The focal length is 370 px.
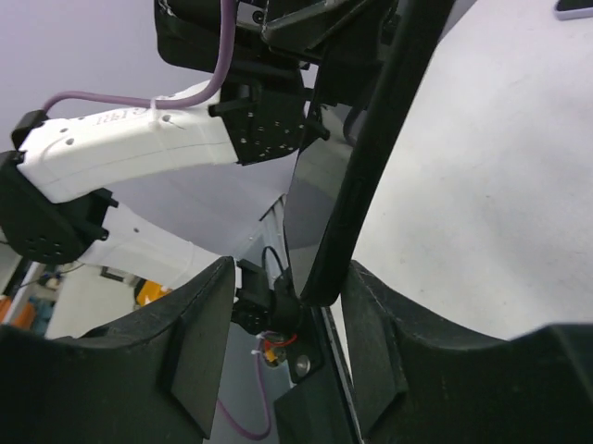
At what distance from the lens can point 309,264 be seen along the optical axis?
0.468 feet

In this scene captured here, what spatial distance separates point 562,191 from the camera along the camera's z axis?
0.35 m

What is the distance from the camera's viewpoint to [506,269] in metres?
0.37

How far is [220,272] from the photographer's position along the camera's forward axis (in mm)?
124

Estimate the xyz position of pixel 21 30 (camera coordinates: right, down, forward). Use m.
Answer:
(-0.380, -0.265, 0.503)

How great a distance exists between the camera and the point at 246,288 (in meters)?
0.51

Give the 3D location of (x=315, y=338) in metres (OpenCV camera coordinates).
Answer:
(0.031, 0.174, 0.539)

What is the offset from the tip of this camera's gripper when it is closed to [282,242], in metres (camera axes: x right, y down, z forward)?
(-0.022, 0.025, 0.578)

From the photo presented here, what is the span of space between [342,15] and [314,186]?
6.6cm

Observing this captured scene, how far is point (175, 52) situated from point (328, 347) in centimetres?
42.2

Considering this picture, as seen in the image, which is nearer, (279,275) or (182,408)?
(182,408)

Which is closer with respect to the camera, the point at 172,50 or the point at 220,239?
the point at 172,50

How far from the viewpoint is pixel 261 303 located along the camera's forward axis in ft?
1.69

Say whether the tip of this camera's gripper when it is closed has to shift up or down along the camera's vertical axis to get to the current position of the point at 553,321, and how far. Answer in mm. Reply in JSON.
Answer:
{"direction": "down", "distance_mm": 71}

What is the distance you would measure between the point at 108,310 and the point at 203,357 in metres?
2.95

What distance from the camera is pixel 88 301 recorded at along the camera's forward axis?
261.1cm

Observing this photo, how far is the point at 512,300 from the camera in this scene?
35.3 cm

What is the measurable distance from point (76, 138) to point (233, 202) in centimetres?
49.1

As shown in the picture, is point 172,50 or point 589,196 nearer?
point 172,50

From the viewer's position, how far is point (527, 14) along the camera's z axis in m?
0.47

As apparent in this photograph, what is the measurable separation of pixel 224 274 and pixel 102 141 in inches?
9.05

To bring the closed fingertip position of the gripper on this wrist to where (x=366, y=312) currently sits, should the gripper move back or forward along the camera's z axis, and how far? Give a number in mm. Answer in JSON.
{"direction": "back", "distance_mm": 50}

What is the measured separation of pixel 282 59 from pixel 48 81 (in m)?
0.48

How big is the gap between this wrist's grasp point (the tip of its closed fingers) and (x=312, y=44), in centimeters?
9.8

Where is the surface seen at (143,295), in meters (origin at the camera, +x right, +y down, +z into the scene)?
(-0.435, 0.215, 1.042)

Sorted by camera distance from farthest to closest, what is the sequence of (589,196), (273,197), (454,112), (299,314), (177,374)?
(273,197) > (299,314) > (454,112) > (589,196) > (177,374)

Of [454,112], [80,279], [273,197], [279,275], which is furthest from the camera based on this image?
[80,279]
